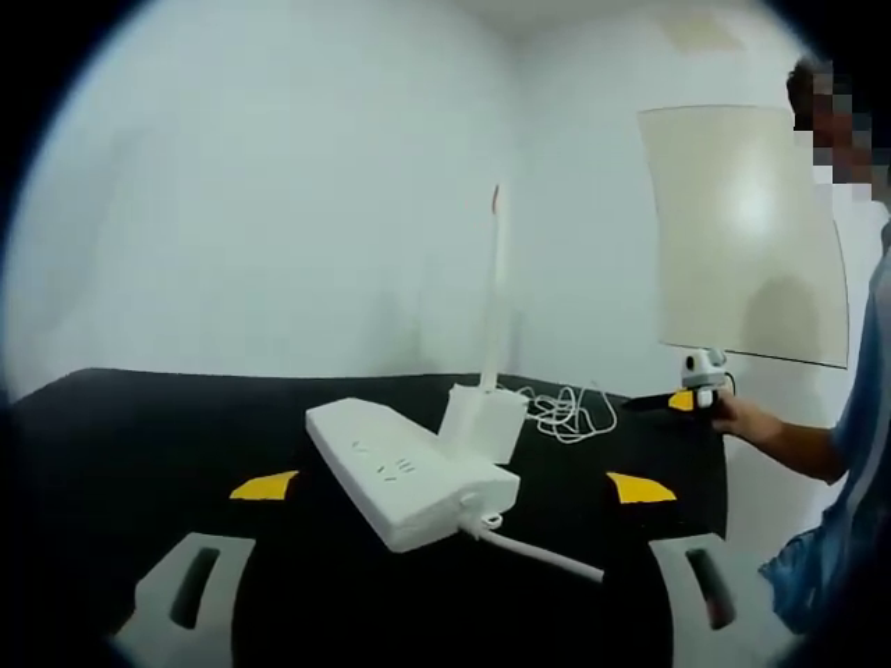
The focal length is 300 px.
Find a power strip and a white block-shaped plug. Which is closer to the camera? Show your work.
Power strip: pixel (415, 493), depth ≈ 15.4 cm
White block-shaped plug: pixel (483, 420), depth ≈ 20.5 cm
Comparison: 15.4 < 20.5
Closer: power strip
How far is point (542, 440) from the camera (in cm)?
34.5
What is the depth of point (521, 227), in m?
0.953
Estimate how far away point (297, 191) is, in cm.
51.8
